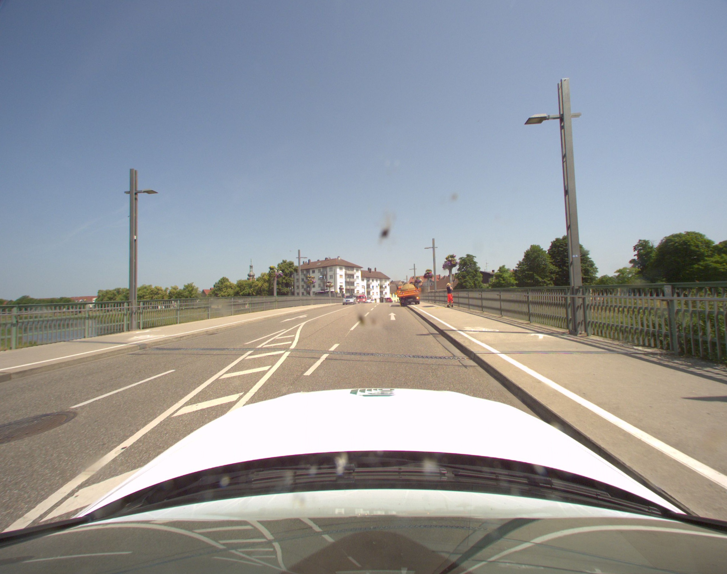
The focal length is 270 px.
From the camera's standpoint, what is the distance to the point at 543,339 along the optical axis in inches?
275

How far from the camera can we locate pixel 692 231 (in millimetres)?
75435

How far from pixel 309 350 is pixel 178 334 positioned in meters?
6.90

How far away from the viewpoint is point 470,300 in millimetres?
16911

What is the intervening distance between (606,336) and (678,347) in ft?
4.90

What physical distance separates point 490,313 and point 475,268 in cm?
6209

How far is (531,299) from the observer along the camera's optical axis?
968cm

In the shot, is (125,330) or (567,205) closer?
(567,205)

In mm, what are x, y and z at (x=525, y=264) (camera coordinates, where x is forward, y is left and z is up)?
(73733, -42522, 5490)

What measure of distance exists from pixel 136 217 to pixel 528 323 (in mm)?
16804

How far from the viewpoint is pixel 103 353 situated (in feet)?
24.0

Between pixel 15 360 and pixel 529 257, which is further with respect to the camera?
pixel 529 257

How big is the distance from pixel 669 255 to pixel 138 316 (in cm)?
11261

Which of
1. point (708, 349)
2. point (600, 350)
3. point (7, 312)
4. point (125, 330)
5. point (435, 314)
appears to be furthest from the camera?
point (435, 314)

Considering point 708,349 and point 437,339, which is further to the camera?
point 437,339

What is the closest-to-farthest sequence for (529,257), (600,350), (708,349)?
(708,349) → (600,350) → (529,257)

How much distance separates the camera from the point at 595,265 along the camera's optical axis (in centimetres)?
6822

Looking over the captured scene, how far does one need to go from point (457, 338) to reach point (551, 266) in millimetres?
77880

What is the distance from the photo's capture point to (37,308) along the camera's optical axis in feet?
28.0

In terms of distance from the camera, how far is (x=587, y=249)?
69139 millimetres

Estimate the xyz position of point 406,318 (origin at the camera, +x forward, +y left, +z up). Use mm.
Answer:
(15120, -2118, -1829)

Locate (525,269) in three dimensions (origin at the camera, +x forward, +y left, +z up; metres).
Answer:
(72.56, -41.88, 4.10)

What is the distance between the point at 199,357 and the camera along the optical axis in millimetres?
6751
